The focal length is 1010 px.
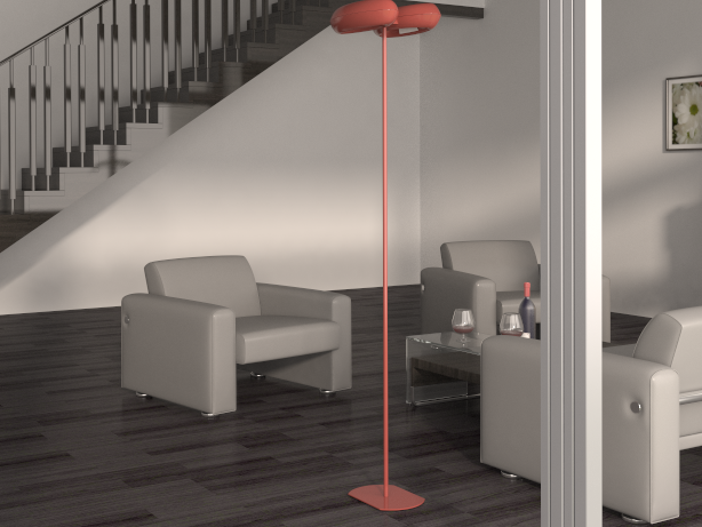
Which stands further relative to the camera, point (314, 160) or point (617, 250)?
point (314, 160)

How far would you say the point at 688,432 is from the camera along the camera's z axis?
3.78 meters

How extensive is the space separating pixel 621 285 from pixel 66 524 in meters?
6.22

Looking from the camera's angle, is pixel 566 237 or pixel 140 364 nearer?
pixel 566 237

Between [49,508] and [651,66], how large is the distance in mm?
6365

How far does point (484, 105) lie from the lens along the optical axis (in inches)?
392

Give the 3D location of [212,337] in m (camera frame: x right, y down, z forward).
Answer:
(-0.66, 0.35, 4.85)

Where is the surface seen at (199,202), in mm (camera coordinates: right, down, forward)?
(-1411, -563, 9362)

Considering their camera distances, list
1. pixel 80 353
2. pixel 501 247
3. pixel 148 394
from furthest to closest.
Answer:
pixel 501 247
pixel 80 353
pixel 148 394

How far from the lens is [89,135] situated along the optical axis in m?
8.52

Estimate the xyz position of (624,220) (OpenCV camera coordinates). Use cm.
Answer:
(227, -37, 865)

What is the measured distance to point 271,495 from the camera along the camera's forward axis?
380 cm

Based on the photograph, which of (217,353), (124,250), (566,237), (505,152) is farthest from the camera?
(505,152)

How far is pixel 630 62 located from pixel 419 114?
2.77 metres

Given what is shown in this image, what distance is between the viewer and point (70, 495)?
375cm

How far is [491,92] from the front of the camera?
9.86 metres

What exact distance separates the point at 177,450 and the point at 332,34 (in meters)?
6.51

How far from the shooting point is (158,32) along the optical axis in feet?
29.5

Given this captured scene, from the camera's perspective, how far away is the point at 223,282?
222 inches

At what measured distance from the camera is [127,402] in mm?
5239

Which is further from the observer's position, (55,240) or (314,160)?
(314,160)

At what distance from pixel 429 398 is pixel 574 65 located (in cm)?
307

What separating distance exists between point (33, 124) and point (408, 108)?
446 cm
